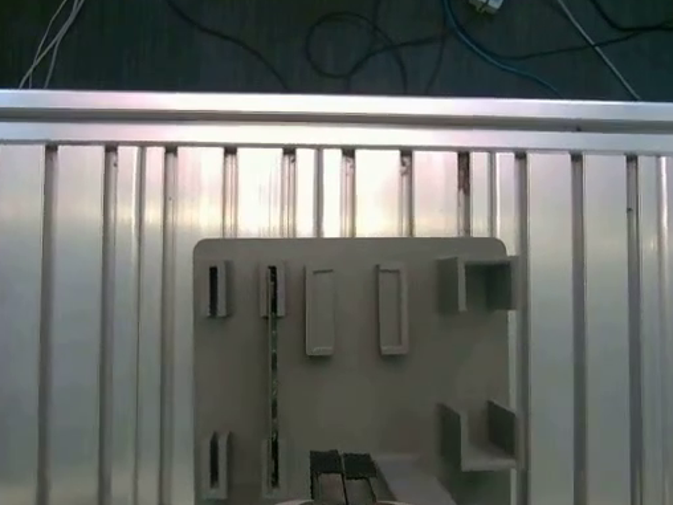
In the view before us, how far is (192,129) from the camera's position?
35.0cm

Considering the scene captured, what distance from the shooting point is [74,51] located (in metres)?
1.158

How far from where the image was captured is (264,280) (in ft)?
1.062

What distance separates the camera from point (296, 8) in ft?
3.974

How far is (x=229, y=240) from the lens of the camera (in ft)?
1.117

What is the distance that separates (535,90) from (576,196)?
99.1cm

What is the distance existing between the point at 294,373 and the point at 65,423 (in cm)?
15.4

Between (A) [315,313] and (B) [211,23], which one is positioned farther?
(B) [211,23]

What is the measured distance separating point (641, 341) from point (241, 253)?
0.280 meters

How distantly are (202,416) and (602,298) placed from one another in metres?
0.281

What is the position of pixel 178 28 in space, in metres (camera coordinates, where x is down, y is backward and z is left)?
(-0.511, -1.182, 0.361)

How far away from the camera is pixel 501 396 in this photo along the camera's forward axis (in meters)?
0.350

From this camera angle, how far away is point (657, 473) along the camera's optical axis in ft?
1.196

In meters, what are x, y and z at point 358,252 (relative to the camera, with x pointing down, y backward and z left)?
(0.000, -0.346, -0.014)

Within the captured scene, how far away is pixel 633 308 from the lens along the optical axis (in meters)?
0.373

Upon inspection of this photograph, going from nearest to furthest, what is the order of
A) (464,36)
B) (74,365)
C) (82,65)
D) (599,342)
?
(74,365)
(599,342)
(82,65)
(464,36)

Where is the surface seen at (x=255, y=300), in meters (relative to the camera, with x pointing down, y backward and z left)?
(0.031, -0.338, 0.053)

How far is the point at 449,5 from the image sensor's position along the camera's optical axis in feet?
4.104

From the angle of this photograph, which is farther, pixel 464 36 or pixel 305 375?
pixel 464 36

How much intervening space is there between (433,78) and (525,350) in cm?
99.4

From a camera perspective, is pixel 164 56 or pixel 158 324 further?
pixel 164 56

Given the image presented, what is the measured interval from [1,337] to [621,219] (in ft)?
1.401

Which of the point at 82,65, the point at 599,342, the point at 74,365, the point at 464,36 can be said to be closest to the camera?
the point at 74,365
